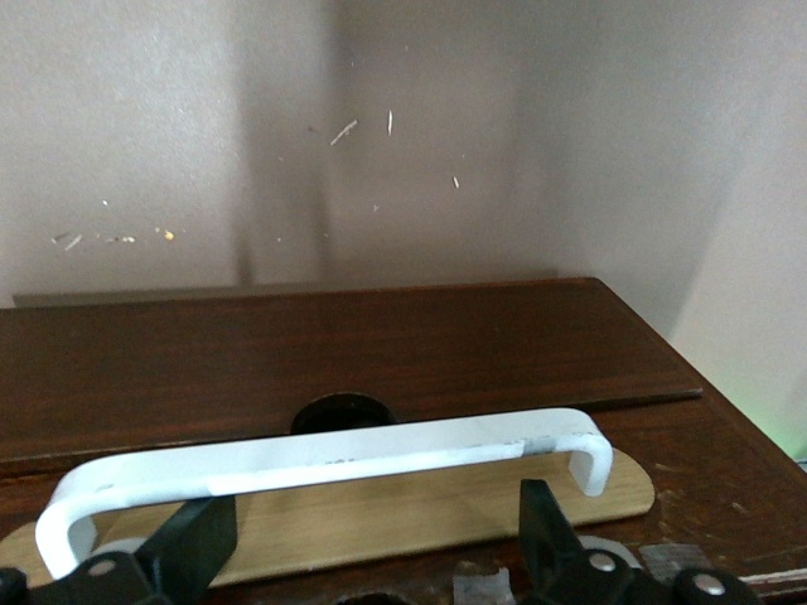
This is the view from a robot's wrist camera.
fingertips—the handle at 317,464 distance (m)? That's about 0.040 metres.
